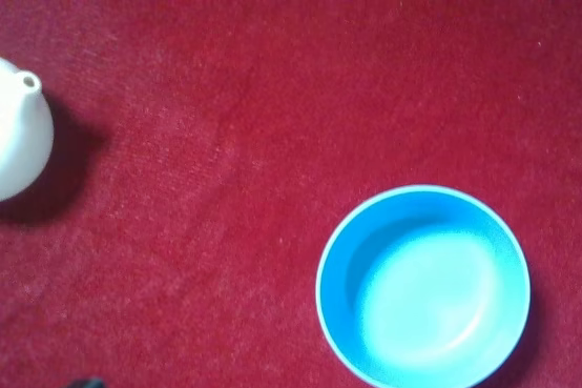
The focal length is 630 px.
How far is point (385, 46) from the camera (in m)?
0.396
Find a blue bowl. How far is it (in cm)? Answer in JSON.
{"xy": [423, 283], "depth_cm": 39.2}
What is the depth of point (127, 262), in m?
0.399
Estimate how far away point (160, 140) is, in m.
0.398
